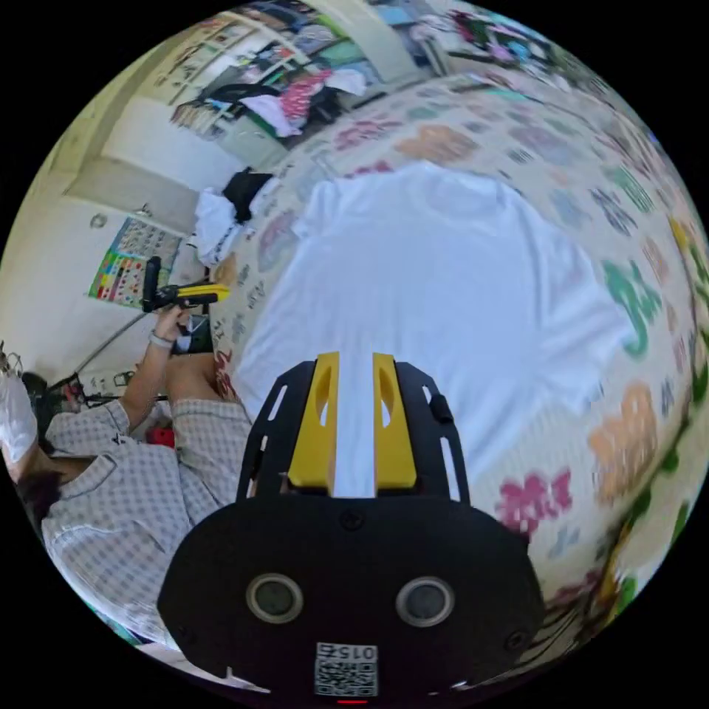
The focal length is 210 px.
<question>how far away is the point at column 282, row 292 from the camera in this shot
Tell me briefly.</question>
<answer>The depth of the point at column 282, row 292 is 446 millimetres.</answer>
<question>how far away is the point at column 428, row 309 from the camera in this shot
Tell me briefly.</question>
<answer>The depth of the point at column 428, row 309 is 287 millimetres.</answer>
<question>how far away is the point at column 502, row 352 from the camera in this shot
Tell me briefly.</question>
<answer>The depth of the point at column 502, row 352 is 233 millimetres.</answer>
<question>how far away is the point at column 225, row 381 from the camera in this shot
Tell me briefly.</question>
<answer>The depth of the point at column 225, row 381 is 554 millimetres.</answer>
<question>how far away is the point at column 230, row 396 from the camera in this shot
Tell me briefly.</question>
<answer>The depth of the point at column 230, row 396 is 536 millimetres.</answer>
